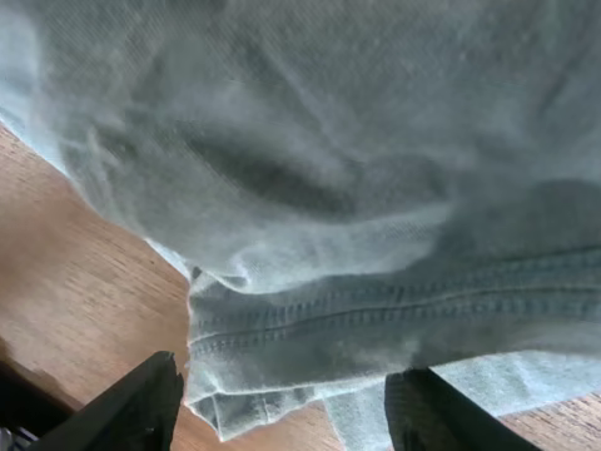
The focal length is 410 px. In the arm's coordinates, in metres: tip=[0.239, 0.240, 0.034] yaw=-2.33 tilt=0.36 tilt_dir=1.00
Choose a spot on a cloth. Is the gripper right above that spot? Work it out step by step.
Cloth: at (392, 163)
Going straight down, the gripper lands at: (284, 365)
Error right in the image ≈ 0.018 m
Error up in the image ≈ 0.053 m
Image right, in the arm's axes = (cos(yaw), sin(yaw)) = (cos(-2.33), sin(-2.33)) = (-0.688, -0.725)
Image up, in the arm's axes = (-sin(yaw), cos(yaw)) = (0.725, -0.688)
Move = error right · image right + error up · image up = 0.018 · (-0.688, -0.725) + 0.053 · (0.725, -0.688) = (0.026, -0.050) m
Target = tip + move = (0.239, 0.240) + (0.026, -0.050) = (0.265, 0.190) m
Distance to move = √(0.026² + (-0.050)²) = 0.056 m
Lined up (within 0.02 m)? 0.056 ≥ 0.02, so no
